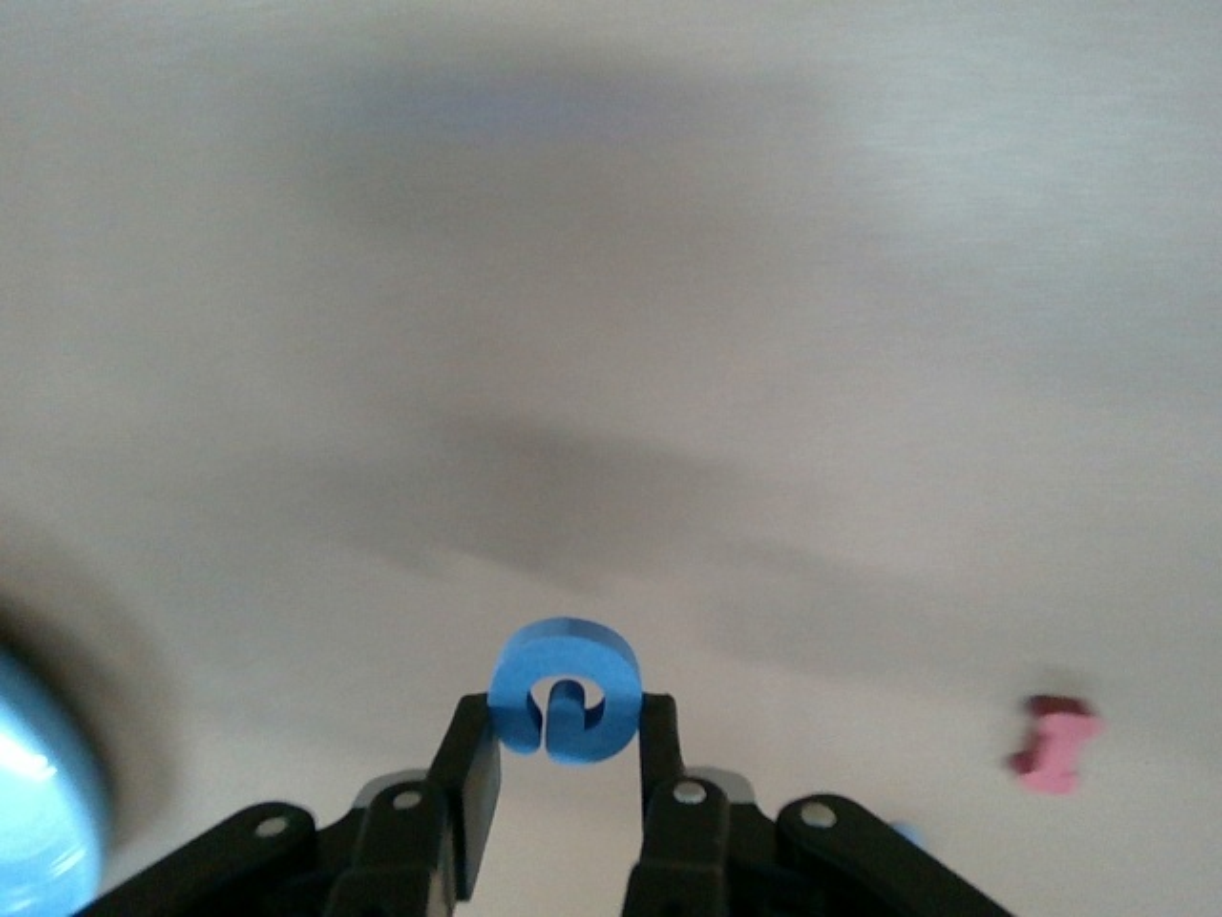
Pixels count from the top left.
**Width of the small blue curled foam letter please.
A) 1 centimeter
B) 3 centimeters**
B

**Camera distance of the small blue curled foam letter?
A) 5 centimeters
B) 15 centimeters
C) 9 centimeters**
B

